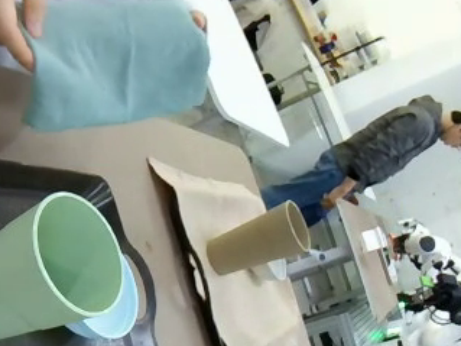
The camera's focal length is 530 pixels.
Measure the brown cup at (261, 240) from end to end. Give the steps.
Physical size ≈ 17.5 cm
Edges: (210, 262), (304, 223)
Size in pixels = √((304 − 210)² + (262 − 223)²) = 102 px
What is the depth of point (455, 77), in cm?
356.1
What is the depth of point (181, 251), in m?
0.819
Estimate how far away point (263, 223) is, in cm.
81.4
